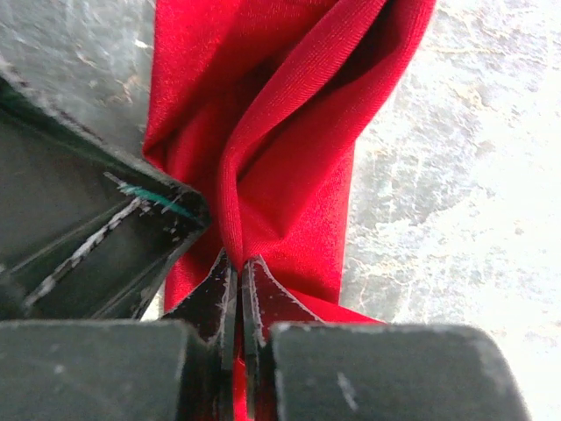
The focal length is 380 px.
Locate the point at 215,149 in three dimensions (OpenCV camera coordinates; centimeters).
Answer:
(-2.5, -2.3, 14.5)

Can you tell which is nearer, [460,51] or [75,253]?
[75,253]

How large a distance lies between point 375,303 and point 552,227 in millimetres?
129

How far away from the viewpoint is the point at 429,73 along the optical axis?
0.182 metres

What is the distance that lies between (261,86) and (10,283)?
0.366 ft

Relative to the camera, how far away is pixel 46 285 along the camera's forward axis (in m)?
0.075

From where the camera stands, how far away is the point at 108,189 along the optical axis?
96 mm

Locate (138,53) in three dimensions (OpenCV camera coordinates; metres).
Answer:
(-0.051, -0.056, 0.131)

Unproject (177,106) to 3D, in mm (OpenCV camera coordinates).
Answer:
(-37, -37, 132)

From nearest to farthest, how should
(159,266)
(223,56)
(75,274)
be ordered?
(75,274) → (159,266) → (223,56)

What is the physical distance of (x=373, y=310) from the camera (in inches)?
8.03

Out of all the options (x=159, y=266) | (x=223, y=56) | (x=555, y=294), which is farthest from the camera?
(x=555, y=294)

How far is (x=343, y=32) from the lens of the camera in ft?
0.386

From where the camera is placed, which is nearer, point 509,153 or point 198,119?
point 198,119

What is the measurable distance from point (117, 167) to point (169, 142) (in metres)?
0.042

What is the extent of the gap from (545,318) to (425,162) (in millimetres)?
158

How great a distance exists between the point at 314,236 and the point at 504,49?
135mm

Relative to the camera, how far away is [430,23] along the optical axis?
0.579ft

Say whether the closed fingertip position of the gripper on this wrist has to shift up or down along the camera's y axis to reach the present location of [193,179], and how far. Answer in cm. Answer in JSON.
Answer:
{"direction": "up", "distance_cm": 2.9}

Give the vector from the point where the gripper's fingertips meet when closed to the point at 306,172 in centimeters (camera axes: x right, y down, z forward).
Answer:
(2.5, -3.2, -0.3)

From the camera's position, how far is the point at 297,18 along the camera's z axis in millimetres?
137

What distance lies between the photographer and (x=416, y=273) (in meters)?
0.210

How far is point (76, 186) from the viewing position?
8.8 centimetres

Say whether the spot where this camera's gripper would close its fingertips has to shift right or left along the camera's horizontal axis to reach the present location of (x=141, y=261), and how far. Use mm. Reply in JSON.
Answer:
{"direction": "left", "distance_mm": 24}

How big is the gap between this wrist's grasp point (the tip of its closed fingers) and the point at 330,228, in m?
0.045

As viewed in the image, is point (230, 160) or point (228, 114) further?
point (228, 114)

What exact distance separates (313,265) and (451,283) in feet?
0.317
